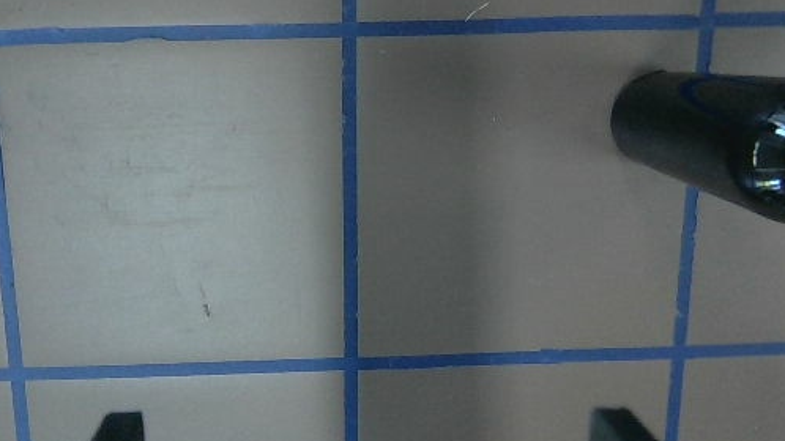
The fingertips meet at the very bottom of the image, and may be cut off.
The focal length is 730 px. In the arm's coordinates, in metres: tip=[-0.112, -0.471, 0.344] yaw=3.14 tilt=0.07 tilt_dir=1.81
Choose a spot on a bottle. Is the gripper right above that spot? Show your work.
Bottle: at (727, 134)
Spot straight below the gripper: (314, 160)
Error right in the picture ≈ 0.201 m
Error up in the picture ≈ 0.033 m
Picture right, in the arm's axes = (cos(yaw), sin(yaw)) = (cos(3.14), sin(3.14)) = (-1.000, 0.002)
Picture up, in the arm's axes = (-sin(yaw), cos(yaw)) = (-0.002, -1.000)
Move = error right * picture right + error up * picture up = 0.201 * (-1.000, 0.002) + 0.033 * (-0.002, -1.000) = (-0.201, -0.033) m
New position = tip + move = (-0.112, -0.471) + (-0.201, -0.033) = (-0.313, -0.504) m
Length of the move = sqrt((-0.201)^2 + (-0.033)^2) = 0.204 m
Lined up (within 0.02 m)? 0.204 >= 0.02, so no
